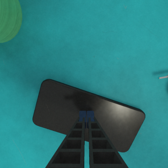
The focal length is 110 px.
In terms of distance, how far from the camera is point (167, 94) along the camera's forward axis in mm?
151

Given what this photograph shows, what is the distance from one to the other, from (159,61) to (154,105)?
62mm

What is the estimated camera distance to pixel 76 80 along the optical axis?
0.502ft

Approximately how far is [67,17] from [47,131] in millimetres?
168

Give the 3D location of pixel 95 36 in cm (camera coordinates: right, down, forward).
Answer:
(1.4, -6.1, 13.9)

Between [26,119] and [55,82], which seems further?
[26,119]

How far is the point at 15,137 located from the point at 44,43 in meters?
0.155

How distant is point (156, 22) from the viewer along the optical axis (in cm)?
13.3

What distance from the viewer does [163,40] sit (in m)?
0.137

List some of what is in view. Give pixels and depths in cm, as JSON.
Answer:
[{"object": "phone", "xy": [72, 100], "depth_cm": 15.1}]

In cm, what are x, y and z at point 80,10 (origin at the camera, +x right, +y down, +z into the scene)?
(-0.4, -9.1, 13.4)

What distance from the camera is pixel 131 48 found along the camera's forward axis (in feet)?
0.461

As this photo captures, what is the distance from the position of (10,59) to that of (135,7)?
17.5 cm

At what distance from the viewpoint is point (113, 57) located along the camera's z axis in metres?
0.144

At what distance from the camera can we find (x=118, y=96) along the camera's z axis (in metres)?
0.155

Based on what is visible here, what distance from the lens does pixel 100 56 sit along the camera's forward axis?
5.68 inches
